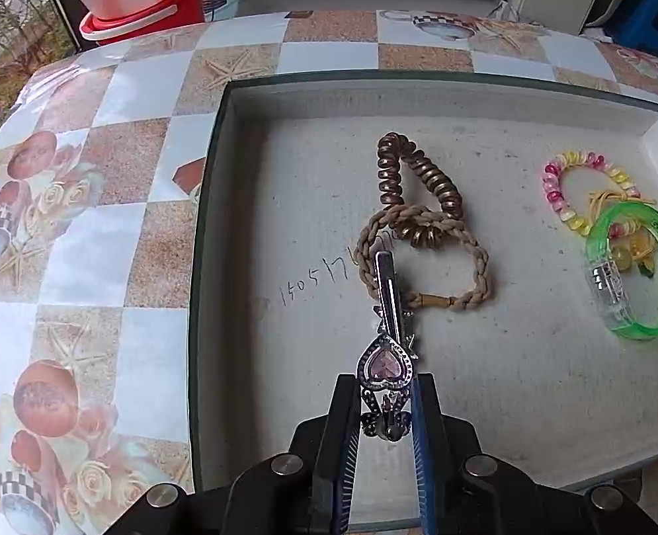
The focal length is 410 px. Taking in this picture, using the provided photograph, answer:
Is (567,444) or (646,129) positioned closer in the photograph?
(567,444)

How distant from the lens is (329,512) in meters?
0.064

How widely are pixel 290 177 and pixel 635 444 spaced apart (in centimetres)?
22.9

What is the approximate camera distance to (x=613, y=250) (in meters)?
0.181

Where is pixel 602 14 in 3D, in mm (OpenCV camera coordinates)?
(946, -948, 1020)

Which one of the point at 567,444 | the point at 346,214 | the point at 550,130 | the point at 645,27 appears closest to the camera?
the point at 567,444

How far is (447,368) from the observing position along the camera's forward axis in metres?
0.169

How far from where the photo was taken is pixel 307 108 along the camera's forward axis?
223 millimetres

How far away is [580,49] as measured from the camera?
0.263 metres

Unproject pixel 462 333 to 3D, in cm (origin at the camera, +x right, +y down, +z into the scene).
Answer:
(6.0, 3.0, 17.5)

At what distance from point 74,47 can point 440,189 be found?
1252mm

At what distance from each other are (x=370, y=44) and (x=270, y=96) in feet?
0.310

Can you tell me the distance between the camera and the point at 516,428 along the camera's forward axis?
15.7 cm

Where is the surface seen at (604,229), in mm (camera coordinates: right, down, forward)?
(138, -21, 172)

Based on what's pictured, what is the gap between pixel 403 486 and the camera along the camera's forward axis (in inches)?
5.97

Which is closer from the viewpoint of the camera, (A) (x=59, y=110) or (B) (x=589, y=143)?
(B) (x=589, y=143)

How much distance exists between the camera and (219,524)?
6.4 cm

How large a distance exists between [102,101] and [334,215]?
204 mm

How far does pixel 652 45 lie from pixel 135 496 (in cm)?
188.5

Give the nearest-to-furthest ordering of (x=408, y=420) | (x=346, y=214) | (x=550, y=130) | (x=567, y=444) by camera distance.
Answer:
(x=408, y=420) → (x=567, y=444) → (x=346, y=214) → (x=550, y=130)

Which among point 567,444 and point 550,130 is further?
point 550,130

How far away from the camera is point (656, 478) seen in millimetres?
140

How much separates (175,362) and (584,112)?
28.2 cm
